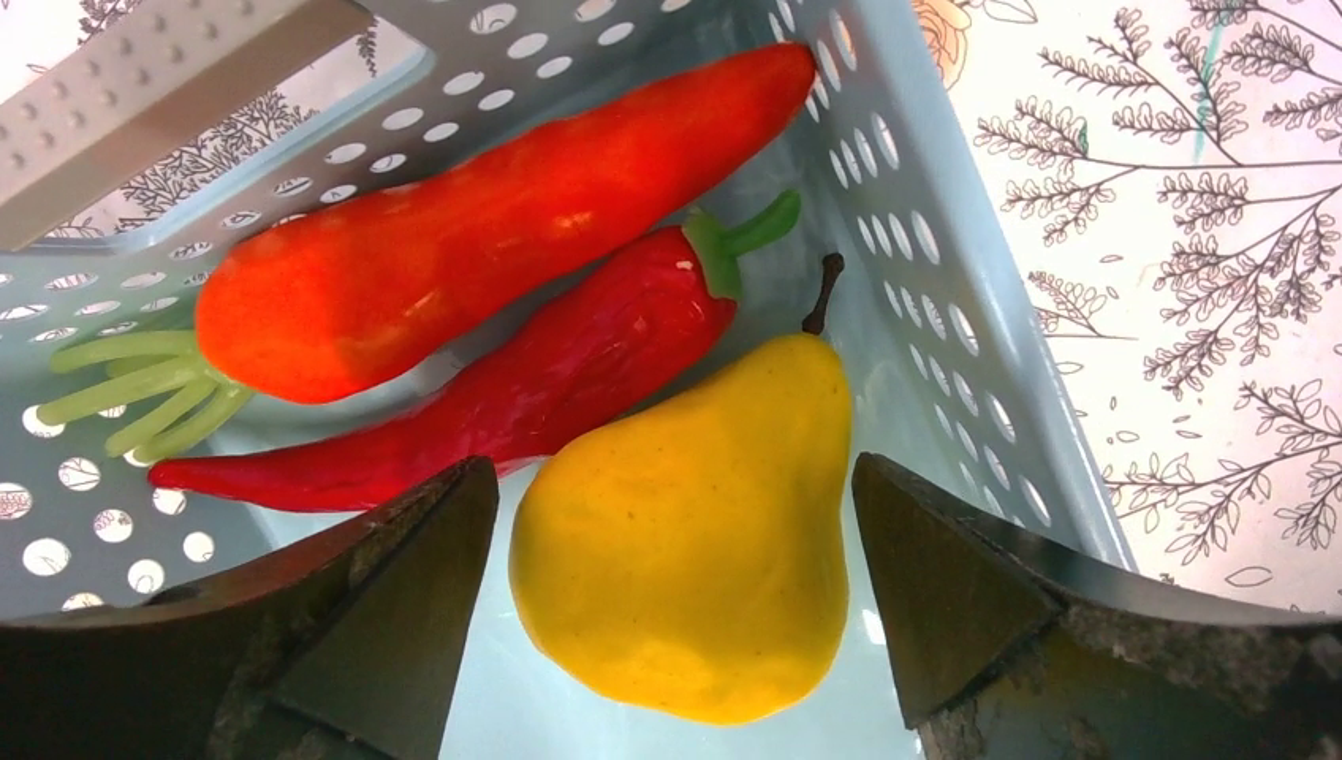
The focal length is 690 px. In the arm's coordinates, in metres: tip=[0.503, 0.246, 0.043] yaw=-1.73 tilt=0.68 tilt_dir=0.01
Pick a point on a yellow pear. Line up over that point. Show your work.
Yellow pear: pixel (678, 573)
Spot straight below the gripper: (673, 471)
Offset right in the picture ≈ 0.005 m
Offset up in the picture ≈ -0.010 m
Picture right, in the arm's axes = (cos(yaw), sin(yaw)) = (cos(-1.73), sin(-1.73)) = (-0.159, -0.987)
Picture up, in the arm's axes = (-sin(yaw), cos(yaw)) = (0.987, -0.159)
Move = offset right × picture right + offset up × picture up = 0.005 × (-0.159, -0.987) + (-0.010) × (0.987, -0.159) = (-0.011, -0.003) m
Goal = tip + move = (0.503, 0.246) + (-0.011, -0.003) = (0.492, 0.243) m
Length of the move = √((-0.011)² + (-0.003)²) = 0.011 m
Lined up before moving (within 0.02 m)? 0.011 < 0.02, so yes
